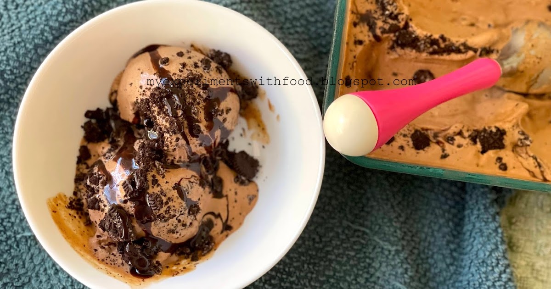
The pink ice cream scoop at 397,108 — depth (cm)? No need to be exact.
Approx. 37 cm
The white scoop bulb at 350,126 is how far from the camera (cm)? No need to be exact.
Approx. 36 cm
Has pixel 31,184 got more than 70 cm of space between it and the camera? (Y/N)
N
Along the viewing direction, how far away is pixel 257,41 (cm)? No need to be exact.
Approx. 41 cm
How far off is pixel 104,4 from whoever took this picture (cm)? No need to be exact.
Approx. 47 cm
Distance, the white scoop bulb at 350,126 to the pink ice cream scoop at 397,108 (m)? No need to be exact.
Approx. 0.03 m
